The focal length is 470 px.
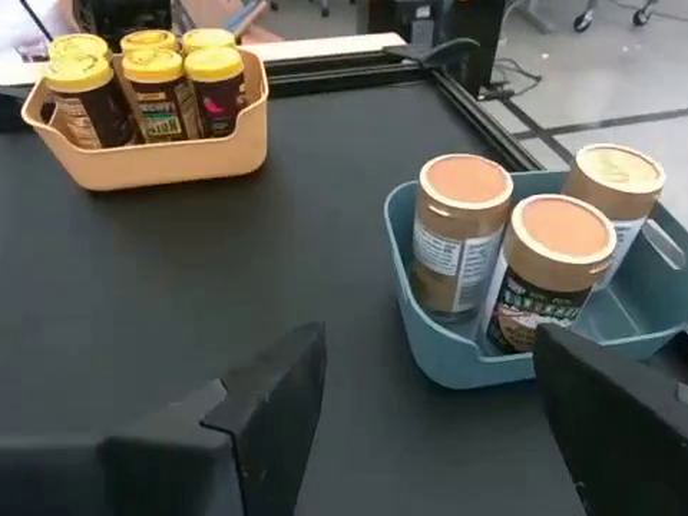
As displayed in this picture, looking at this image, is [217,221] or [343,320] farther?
[217,221]

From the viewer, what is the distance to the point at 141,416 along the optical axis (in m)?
0.301

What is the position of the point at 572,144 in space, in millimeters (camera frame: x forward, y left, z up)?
(2171, -1124, 561)

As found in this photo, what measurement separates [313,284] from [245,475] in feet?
1.029

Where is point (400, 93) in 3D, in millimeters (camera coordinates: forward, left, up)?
(610, -76, 218)

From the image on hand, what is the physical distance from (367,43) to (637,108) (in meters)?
2.369

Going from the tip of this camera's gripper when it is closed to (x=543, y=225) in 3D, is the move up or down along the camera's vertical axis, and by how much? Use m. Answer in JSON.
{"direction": "up", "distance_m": 0.037}

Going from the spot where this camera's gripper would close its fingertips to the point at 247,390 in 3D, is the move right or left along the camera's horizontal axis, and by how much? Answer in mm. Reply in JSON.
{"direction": "left", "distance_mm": 36}

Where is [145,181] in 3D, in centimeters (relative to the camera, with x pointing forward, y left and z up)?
(45.5, 18.5, 7.2)

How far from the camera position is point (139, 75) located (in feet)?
1.329

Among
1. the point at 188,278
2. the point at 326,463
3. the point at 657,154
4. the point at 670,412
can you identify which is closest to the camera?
the point at 670,412

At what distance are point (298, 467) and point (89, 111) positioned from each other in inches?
16.58

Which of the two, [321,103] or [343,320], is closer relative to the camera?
[343,320]

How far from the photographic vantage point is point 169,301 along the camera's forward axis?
14.47 inches

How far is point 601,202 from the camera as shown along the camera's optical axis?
0.285 metres

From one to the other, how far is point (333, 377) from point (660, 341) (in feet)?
0.710

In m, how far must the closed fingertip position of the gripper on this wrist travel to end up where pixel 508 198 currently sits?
0.187

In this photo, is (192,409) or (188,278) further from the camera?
(188,278)

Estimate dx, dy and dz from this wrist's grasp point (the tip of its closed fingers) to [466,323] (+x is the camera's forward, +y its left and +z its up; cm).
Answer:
(22.7, -6.9, -2.9)

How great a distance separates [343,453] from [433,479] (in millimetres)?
55

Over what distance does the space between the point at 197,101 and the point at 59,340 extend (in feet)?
0.753

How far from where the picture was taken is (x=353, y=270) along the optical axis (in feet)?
1.265

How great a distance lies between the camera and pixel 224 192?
1.519 ft

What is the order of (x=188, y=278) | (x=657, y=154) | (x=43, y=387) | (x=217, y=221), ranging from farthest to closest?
(x=657, y=154) → (x=217, y=221) → (x=188, y=278) → (x=43, y=387)

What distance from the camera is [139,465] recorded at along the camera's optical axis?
4.0 cm

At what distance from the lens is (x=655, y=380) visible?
7.0 centimetres

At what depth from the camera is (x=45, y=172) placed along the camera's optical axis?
48.7 cm
